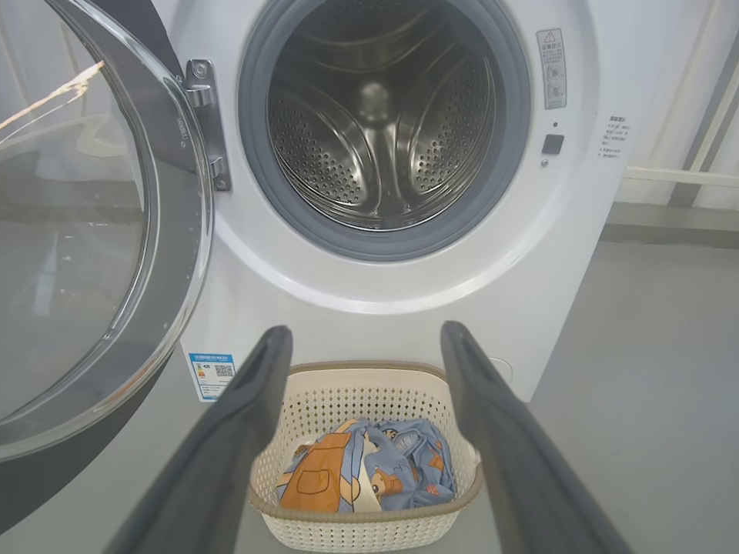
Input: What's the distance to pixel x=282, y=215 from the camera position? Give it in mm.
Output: 472 millimetres.
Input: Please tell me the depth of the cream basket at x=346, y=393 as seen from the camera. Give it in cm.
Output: It's roughly 57.8 centimetres from the lens.
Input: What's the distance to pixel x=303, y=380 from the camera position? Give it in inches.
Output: The camera is 21.9 inches from pixel x=303, y=380.
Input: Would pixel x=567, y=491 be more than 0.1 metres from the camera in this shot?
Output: no
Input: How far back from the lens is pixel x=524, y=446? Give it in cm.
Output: Somewhere near 6.9 centimetres.
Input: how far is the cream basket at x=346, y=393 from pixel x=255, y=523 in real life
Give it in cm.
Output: It comes to 19.7 centimetres.
